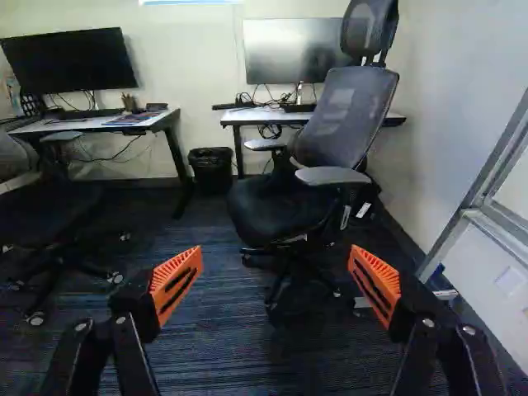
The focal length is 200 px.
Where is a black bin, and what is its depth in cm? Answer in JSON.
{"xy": [209, 162], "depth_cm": 174.2}
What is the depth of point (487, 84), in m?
0.811
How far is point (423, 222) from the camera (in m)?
1.219
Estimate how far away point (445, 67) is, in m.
1.001
